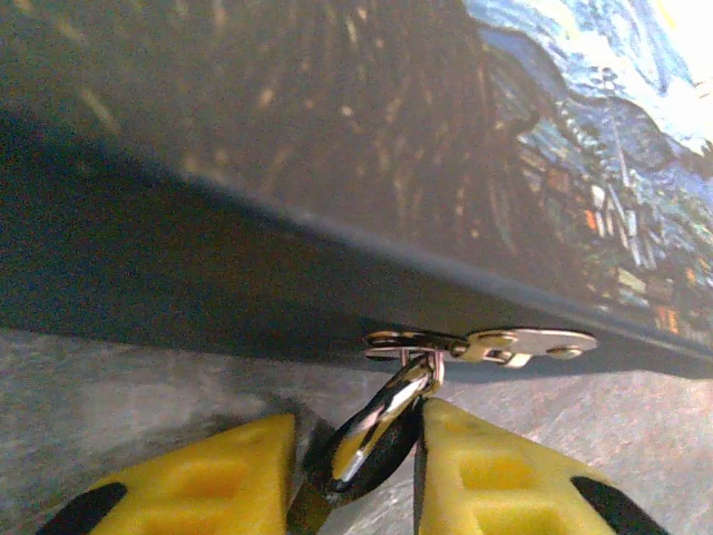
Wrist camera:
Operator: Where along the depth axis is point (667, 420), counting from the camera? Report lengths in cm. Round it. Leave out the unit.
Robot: 24
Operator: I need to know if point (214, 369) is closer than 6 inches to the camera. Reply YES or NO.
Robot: YES.
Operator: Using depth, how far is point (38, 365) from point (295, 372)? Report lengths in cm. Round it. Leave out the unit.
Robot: 5
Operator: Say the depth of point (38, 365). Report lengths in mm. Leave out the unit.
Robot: 77
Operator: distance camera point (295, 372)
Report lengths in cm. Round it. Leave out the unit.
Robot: 11
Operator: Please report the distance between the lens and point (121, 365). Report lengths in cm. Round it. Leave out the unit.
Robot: 9
